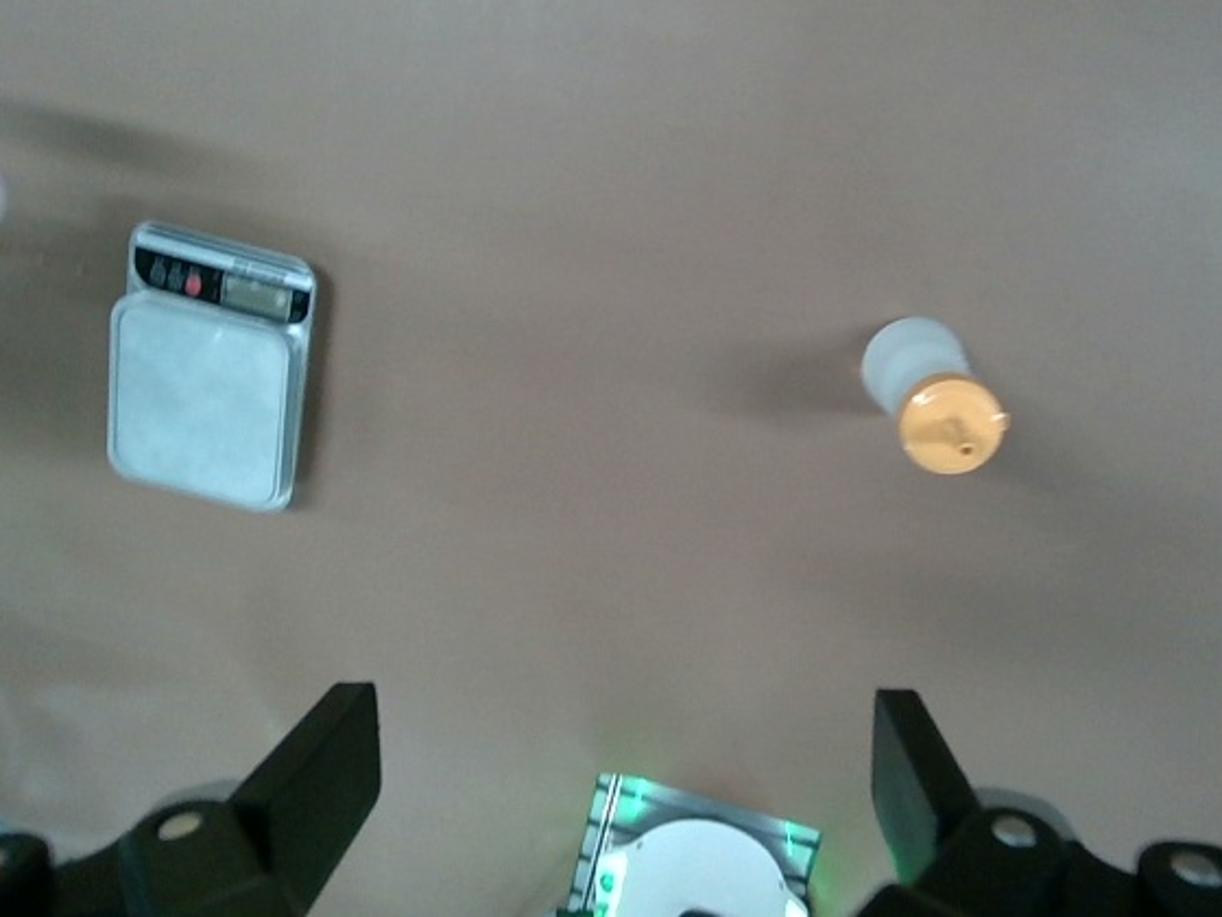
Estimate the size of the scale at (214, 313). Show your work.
True span ≈ 19.7 cm
Edges: (191, 493), (222, 242)
Apparent span = sqrt((222 - 191)^2 + (493 - 242)^2) = 253 px
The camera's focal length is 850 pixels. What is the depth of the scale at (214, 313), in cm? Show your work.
Distance = focal length * true span / apparent span = 850 * 19.7 / 253 = 66.2 cm
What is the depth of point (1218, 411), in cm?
58.6
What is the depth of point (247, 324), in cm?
62.3
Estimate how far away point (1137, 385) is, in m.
0.588
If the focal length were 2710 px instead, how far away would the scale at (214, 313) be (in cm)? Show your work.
Distance = focal length * true span / apparent span = 2710 * 19.7 / 253 = 211.0 cm
